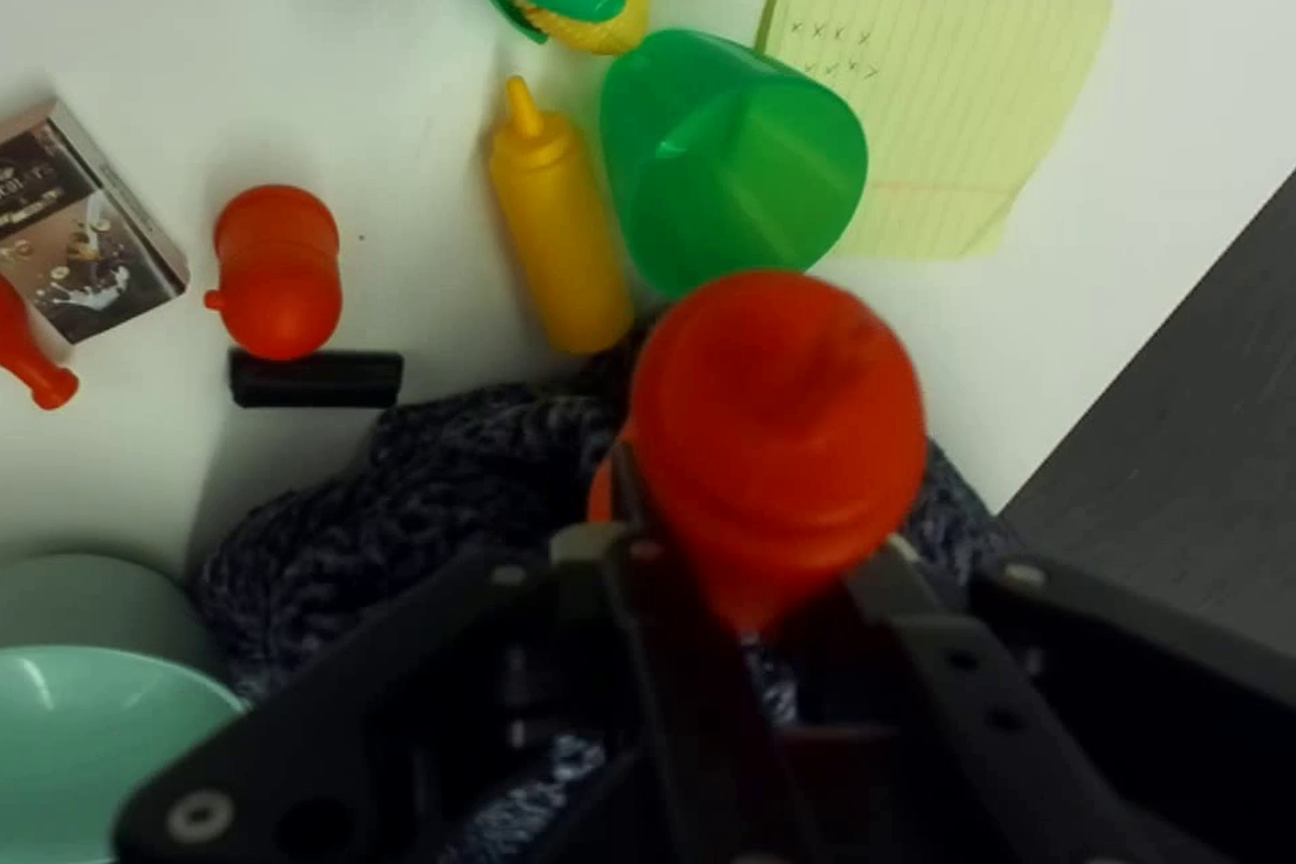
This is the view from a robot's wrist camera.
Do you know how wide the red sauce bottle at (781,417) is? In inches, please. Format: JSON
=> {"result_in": 1.5}
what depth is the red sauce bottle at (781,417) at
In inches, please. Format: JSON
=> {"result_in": 4.8}
